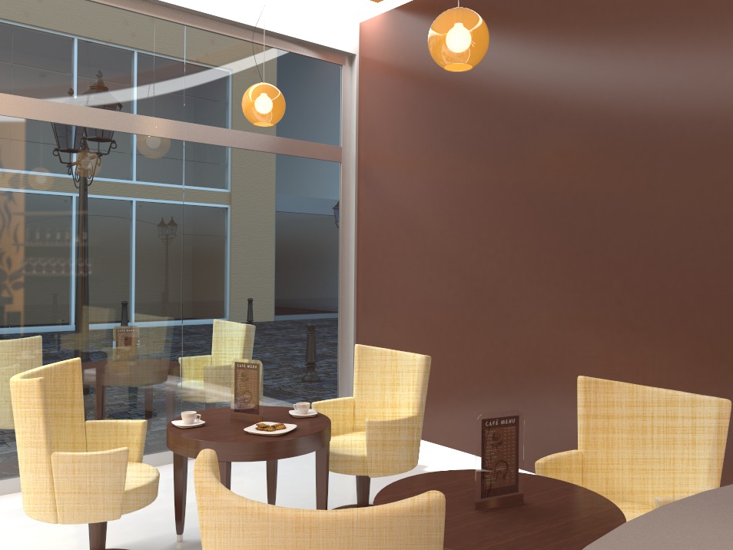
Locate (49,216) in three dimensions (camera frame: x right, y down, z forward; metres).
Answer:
(-2.17, -0.40, 4.70)

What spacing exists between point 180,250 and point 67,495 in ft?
8.27

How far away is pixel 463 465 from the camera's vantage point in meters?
5.27

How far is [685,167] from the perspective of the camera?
3.80 m

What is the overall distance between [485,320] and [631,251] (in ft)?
4.34

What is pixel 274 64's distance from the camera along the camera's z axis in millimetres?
5832

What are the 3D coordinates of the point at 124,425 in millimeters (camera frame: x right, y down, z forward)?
(-1317, 821, 3729)

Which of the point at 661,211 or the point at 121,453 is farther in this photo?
the point at 661,211

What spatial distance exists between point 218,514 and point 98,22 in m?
4.34

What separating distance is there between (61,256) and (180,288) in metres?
0.91

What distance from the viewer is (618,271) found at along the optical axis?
13.7 feet

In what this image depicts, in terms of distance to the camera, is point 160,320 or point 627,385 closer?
point 627,385

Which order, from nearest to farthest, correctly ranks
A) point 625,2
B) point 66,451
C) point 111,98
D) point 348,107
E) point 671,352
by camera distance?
1. point 66,451
2. point 671,352
3. point 625,2
4. point 111,98
5. point 348,107

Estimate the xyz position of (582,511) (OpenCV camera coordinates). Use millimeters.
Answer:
(754, 823, 2369)

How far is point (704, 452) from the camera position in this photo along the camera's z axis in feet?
9.19

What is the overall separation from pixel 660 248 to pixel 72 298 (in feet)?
12.7

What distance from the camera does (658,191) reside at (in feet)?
13.0

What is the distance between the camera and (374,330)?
20.1ft

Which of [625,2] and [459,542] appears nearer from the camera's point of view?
[459,542]

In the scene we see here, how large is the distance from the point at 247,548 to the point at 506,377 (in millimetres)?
3650

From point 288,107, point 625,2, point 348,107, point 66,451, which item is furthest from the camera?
point 348,107

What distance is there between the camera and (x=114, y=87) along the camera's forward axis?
16.3ft

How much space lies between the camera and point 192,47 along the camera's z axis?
5348 millimetres
